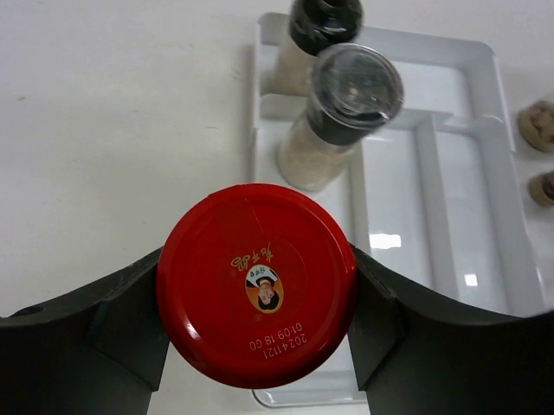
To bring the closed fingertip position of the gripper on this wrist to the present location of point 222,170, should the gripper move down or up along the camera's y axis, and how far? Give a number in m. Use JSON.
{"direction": "up", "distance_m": 0.057}

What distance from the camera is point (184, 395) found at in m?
0.274

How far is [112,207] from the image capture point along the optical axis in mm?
305

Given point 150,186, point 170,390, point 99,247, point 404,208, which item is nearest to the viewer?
point 170,390

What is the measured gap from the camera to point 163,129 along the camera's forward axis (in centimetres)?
33.2

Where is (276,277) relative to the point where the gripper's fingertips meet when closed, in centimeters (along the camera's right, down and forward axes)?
(0.7, 0.5, -4.0)

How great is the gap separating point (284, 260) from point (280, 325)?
20mm

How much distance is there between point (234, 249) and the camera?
0.362ft

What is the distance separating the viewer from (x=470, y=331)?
0.047m

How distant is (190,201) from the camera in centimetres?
31.8

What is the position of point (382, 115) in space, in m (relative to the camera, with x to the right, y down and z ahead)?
(0.070, -0.061, 0.211)

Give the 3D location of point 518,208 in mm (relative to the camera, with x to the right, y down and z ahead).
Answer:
(245, -3, 329)

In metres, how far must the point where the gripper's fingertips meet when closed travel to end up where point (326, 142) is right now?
0.125

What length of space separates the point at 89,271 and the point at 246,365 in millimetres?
239

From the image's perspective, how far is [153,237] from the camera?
0.996 ft

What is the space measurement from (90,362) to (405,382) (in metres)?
0.070

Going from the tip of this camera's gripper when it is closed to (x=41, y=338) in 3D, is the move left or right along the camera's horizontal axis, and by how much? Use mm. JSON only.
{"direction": "left", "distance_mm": 36}

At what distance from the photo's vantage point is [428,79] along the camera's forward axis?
15.68 inches

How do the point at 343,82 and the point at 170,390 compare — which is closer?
the point at 343,82

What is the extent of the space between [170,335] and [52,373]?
0.139ft

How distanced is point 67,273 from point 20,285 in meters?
0.036

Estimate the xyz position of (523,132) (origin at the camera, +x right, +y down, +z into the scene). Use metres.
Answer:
(0.302, -0.095, 0.398)

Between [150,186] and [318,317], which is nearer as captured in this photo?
[318,317]

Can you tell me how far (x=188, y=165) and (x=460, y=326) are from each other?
0.303 m

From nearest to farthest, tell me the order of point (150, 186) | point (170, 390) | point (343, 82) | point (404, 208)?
point (343, 82) → point (170, 390) → point (150, 186) → point (404, 208)

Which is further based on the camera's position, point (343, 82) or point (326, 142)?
point (326, 142)

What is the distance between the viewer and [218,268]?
0.357 ft
